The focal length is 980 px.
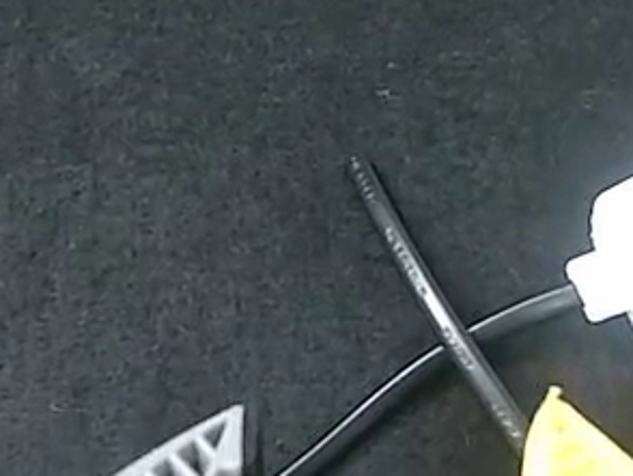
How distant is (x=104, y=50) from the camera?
218 mm

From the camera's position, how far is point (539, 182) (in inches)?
7.47

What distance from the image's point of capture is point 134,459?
178 millimetres

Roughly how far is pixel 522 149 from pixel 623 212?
0.106ft

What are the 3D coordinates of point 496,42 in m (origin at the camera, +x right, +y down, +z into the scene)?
(0.037, -0.040, 0.204)

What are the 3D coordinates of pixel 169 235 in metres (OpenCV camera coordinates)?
(-0.030, 0.000, 0.197)

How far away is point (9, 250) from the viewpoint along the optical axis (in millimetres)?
200

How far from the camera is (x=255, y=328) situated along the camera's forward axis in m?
0.186

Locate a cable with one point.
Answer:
(349, 434)

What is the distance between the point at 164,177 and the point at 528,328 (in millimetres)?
79

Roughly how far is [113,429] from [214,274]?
3.5cm

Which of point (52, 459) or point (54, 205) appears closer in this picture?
point (52, 459)

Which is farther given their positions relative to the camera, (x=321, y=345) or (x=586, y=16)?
(x=586, y=16)

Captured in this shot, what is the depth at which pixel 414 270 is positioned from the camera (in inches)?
7.20

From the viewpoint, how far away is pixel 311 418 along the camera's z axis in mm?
177

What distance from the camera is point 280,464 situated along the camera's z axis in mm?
175

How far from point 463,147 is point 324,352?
5.0 cm
